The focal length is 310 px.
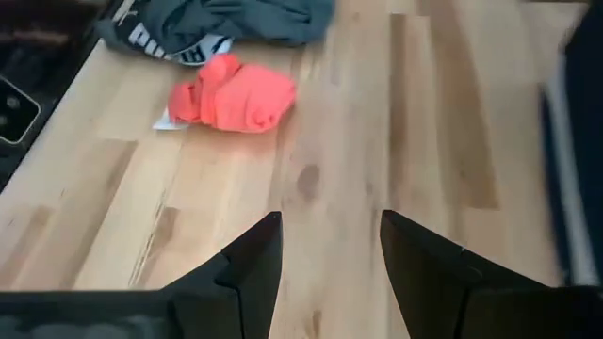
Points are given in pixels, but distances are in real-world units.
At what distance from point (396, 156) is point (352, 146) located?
38 millimetres

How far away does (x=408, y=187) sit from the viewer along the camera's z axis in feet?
0.82

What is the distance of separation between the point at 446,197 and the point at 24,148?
0.37m

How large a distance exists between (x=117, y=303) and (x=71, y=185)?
0.28m

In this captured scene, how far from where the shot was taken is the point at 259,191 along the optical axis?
249mm

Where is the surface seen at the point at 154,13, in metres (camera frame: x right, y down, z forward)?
(-0.150, -0.153, 0.296)

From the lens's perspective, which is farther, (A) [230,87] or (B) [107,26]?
(B) [107,26]

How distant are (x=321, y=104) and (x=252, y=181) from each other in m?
0.10

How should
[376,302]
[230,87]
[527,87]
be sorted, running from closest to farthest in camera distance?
1. [376,302]
2. [230,87]
3. [527,87]

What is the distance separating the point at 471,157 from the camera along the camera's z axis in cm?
26.4

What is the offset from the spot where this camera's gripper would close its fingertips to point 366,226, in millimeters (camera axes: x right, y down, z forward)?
(35, 26, 127)

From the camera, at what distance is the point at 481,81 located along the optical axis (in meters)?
0.30

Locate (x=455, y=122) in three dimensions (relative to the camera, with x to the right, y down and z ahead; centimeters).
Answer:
(13.7, -4.3, 28.1)

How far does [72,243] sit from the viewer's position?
0.23m

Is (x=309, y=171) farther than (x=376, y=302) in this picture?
Yes

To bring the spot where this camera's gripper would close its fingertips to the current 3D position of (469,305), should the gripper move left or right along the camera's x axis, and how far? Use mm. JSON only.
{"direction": "right", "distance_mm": 21}

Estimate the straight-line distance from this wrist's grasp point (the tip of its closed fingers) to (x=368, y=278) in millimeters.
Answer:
128

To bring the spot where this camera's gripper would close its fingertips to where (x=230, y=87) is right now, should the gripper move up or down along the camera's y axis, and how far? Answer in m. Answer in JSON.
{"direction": "up", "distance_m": 0.086}

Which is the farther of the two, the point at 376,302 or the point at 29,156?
the point at 29,156

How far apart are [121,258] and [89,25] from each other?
285 mm

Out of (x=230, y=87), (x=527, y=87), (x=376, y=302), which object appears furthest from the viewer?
(x=527, y=87)

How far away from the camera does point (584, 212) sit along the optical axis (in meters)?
0.21

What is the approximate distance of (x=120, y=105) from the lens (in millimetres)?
291

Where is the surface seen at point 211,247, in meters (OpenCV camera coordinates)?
(-0.072, 0.058, 0.228)

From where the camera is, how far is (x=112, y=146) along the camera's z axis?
0.27 m

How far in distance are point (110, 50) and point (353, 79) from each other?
26.4cm

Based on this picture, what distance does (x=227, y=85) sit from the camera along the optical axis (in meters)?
0.25
